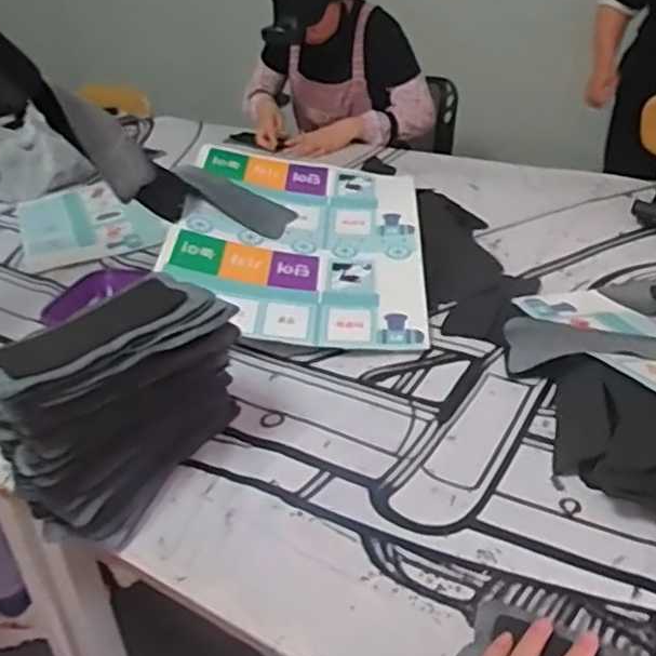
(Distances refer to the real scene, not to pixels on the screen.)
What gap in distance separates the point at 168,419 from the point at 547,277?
2.149 feet

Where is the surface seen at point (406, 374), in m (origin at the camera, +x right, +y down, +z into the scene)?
(0.104, 0.060, 0.944)

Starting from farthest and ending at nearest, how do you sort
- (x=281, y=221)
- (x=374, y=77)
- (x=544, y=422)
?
1. (x=374, y=77)
2. (x=281, y=221)
3. (x=544, y=422)

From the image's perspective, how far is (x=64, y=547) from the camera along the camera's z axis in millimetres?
904

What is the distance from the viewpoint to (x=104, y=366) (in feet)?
2.30

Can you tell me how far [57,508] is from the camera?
716mm

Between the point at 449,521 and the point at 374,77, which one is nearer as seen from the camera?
the point at 449,521

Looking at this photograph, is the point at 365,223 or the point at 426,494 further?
the point at 365,223

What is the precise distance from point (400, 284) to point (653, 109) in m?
1.20

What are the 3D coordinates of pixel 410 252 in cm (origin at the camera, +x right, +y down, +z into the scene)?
(13.2, -12.2, 114.6)

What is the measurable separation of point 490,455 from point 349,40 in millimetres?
1399

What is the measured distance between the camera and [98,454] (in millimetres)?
726

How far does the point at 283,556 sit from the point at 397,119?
140.2 centimetres

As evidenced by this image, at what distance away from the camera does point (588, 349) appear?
2.882 ft

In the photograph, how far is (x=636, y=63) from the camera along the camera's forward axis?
2066 millimetres

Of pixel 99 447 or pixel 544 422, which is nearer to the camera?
pixel 99 447

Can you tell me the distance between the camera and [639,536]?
0.69m

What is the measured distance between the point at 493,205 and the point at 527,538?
86.8cm

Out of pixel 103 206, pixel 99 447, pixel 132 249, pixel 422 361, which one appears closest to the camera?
pixel 99 447

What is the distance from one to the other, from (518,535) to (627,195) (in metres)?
0.94

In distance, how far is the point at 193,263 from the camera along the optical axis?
1.08 metres

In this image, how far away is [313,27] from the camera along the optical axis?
1.72 m

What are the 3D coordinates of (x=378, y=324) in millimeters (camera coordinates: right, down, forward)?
(72, -5, 1010)
